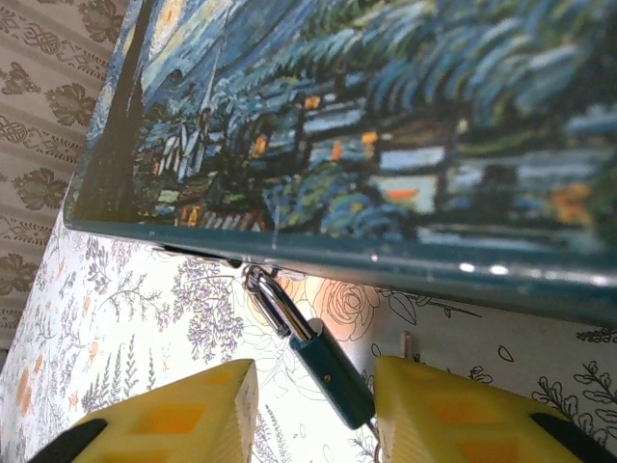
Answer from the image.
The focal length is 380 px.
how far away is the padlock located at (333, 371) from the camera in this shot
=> About 0.092 m from the camera.
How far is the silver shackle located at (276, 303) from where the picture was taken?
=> Roughly 0.093 m.
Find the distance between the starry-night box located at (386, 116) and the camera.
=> The camera is 0.036 m from the starry-night box located at (386, 116).
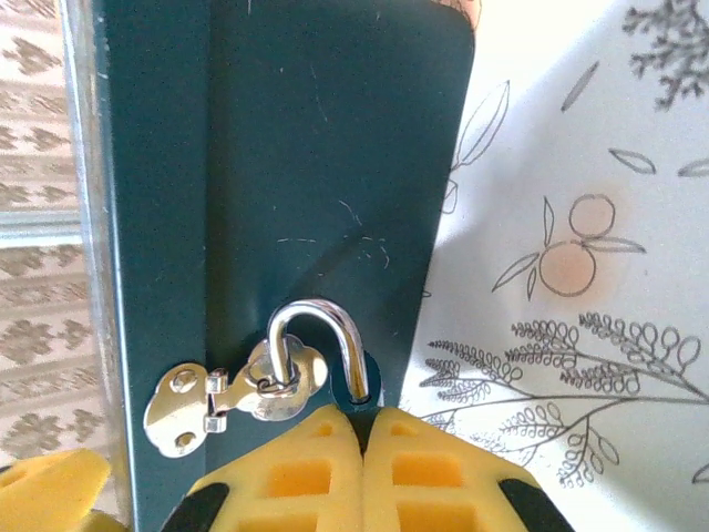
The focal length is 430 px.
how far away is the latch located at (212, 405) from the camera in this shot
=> About 0.085 m from the camera.
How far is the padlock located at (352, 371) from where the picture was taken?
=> Roughly 0.085 m.
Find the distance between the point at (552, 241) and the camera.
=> The camera is 0.085 m from the point at (552, 241).
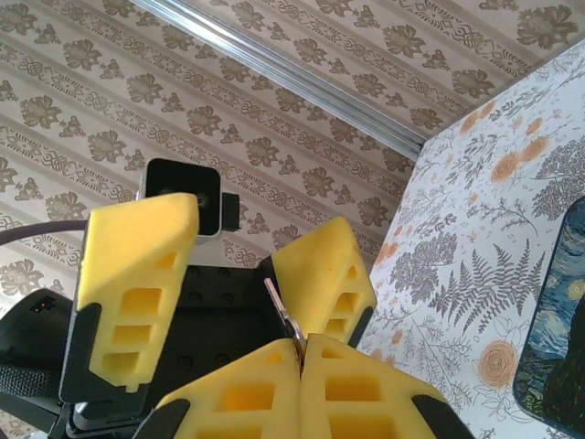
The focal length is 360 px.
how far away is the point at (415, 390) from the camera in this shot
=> About 0.065 m from the camera.
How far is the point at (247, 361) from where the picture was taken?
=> Roughly 0.078 m.
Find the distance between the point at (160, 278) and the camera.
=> The camera is 0.099 m from the point at (160, 278).
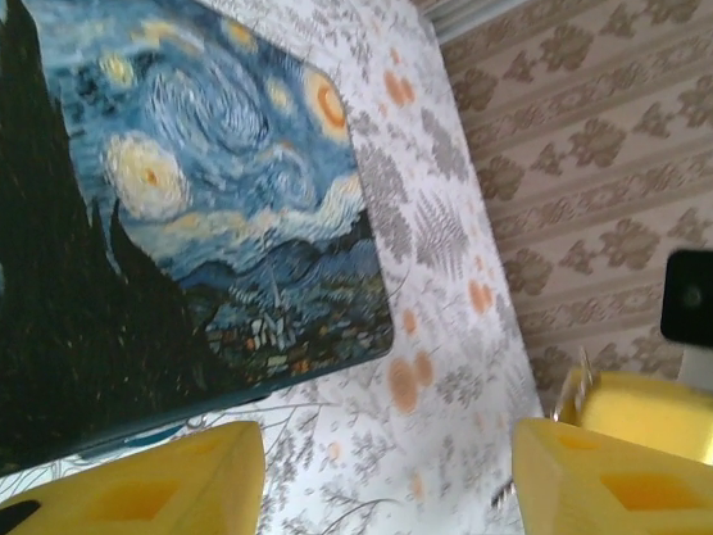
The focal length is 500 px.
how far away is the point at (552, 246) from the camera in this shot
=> About 0.677 m from the camera.
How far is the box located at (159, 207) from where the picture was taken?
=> Roughly 0.129 m.
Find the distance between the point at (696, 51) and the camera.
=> The camera is 0.585 m from the point at (696, 51).
